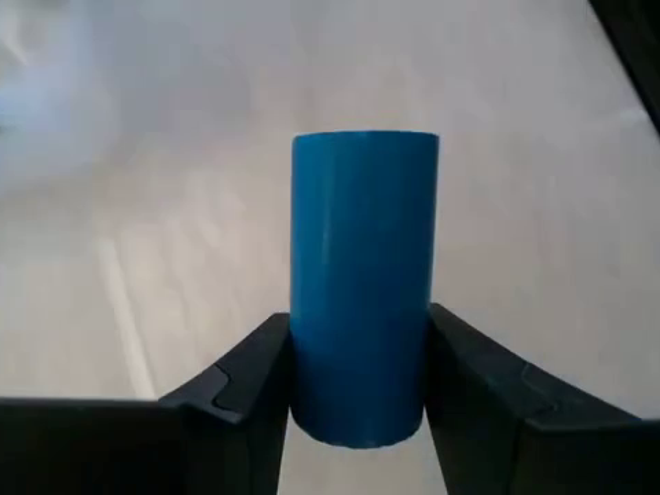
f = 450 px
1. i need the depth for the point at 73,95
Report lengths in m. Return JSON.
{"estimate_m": 0.226}
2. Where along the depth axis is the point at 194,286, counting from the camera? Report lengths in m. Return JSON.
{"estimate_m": 0.210}
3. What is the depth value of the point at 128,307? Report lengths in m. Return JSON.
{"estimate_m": 0.205}
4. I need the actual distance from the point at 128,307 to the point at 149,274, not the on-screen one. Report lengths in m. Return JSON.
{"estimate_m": 0.018}
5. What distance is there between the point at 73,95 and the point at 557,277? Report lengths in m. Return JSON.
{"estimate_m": 0.265}
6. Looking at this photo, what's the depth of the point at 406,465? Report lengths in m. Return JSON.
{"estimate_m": 0.201}
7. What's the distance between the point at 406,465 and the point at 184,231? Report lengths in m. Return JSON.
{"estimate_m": 0.150}
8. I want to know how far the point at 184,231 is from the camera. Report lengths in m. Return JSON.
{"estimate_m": 0.215}
